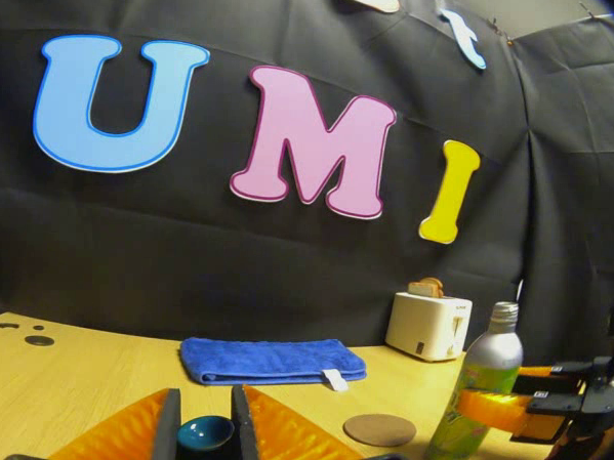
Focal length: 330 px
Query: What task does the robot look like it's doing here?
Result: It seems to be a two-arm tabletop task, with another gripper grasping a bottle.
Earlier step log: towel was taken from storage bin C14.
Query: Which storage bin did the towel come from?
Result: Bin C14
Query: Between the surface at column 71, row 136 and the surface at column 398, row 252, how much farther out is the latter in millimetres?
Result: Looks like 358 mm.
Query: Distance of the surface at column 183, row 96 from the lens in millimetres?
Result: It's about 569 mm away.
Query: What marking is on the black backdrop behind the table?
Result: Big colourful cut-out letters
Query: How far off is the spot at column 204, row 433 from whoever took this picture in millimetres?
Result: Roughly 101 mm.
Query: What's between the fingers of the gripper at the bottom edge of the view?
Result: A small round dark teal object
